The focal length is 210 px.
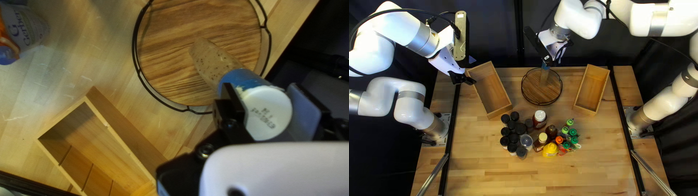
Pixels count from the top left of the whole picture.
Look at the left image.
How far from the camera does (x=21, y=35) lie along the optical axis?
0.983ft

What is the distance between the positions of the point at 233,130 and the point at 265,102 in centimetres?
4.7

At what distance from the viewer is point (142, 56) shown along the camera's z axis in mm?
377

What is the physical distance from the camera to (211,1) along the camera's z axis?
356mm

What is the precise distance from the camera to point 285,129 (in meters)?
0.154

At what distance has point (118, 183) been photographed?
0.492 metres

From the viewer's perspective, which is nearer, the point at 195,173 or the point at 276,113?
the point at 195,173

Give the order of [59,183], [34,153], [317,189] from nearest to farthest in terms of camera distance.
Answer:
[317,189]
[34,153]
[59,183]

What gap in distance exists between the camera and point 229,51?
0.390 meters

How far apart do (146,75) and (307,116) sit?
29.6cm

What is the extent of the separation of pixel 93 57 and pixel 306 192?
393mm

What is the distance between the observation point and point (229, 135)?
0.113 metres

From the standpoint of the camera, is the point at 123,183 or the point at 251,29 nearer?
the point at 251,29

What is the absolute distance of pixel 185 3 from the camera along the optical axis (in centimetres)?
35.3

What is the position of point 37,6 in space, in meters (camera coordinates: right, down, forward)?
(-0.228, -0.154, 0.355)

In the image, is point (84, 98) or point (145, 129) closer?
point (84, 98)

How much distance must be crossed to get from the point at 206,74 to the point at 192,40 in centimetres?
16.6

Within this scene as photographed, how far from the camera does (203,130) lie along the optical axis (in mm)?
475

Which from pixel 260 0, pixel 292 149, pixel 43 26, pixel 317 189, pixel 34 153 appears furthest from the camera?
pixel 34 153

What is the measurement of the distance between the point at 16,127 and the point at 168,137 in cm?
30.5

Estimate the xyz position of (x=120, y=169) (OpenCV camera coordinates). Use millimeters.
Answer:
(-119, 159, 479)

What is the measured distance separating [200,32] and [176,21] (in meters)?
0.047

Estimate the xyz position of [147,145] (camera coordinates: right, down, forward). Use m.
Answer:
(-0.056, 0.099, 0.451)
